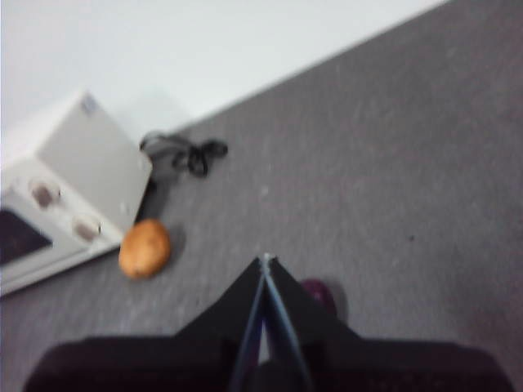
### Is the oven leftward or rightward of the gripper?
left

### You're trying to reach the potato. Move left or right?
left

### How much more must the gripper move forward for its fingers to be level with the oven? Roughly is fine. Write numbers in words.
thirty-three centimetres

